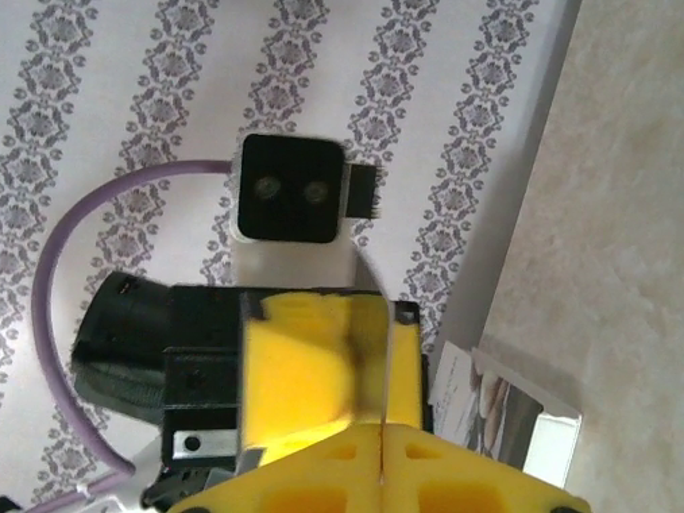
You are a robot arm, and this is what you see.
- Check the photo: how much farther is the spot at pixel (x=274, y=193) than the spot at pixel (x=383, y=458)? Roughly is fine. Write numbers in words.
- Thirteen centimetres
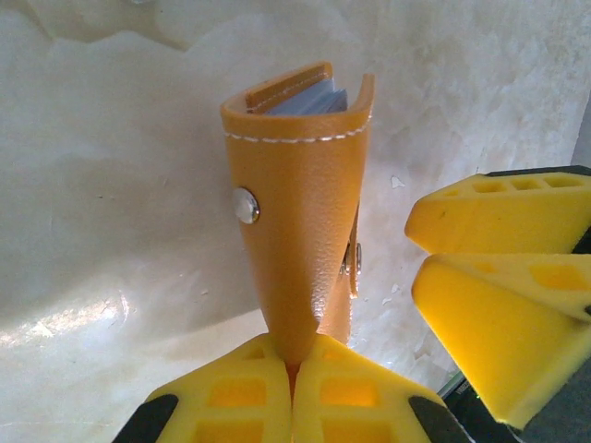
- Check the photo: how much farther is the spot at pixel (x=373, y=188) than the spot at pixel (x=125, y=254)? Roughly is fine. Write numbers in words.
- Eight centimetres
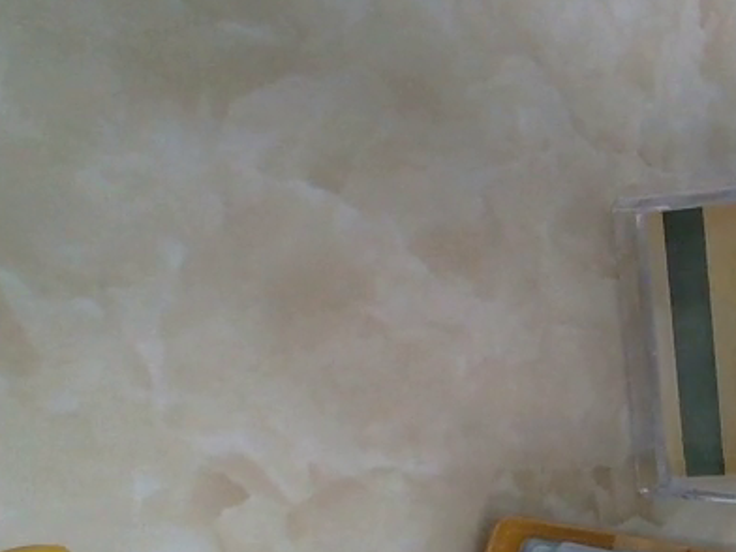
- Check the photo: how much farther is the spot at pixel (x=483, y=34) than the spot at pixel (x=160, y=49)? Roughly is fine. Write numbers in words.
- Five centimetres
